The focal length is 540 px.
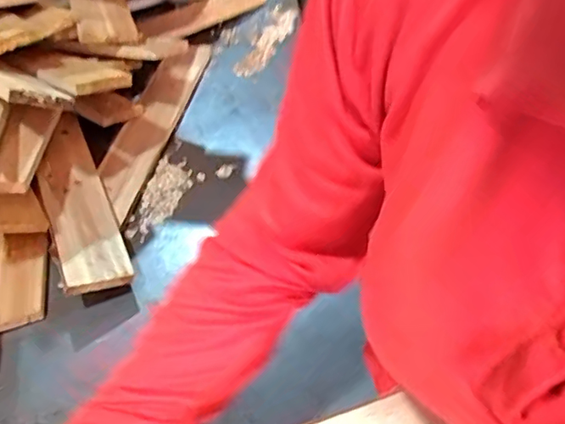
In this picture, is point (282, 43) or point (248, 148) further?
point (282, 43)

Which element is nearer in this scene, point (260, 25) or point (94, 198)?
point (94, 198)

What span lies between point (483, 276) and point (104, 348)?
1.632ft

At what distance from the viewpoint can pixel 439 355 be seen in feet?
0.716

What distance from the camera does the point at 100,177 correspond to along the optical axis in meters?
0.754

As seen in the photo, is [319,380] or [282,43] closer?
[319,380]

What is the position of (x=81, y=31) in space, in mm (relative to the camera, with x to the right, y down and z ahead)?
(-273, -244, 733)

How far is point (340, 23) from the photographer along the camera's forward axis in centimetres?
24.7

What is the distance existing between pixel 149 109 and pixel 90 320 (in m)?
0.381

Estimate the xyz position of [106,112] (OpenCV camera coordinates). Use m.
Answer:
(-0.273, -0.153, 0.831)

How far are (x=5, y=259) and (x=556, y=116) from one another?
2.216 ft

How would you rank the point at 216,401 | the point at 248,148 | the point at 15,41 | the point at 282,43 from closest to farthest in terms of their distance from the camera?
1. the point at 216,401
2. the point at 15,41
3. the point at 248,148
4. the point at 282,43

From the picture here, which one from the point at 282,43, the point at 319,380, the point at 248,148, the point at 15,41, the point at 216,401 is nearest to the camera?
the point at 216,401

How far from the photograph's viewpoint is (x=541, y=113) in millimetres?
167

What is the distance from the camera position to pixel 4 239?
2.144 ft

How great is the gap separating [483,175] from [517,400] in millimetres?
82

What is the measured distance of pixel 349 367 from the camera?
22.78 inches

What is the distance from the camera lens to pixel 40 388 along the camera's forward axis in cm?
56.5

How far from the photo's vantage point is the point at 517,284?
200mm

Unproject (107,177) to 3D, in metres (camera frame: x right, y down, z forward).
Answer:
(-0.250, -0.048, 0.763)

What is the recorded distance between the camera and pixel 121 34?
756 millimetres

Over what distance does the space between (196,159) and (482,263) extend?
644 mm

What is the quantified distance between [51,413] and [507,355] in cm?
49.7
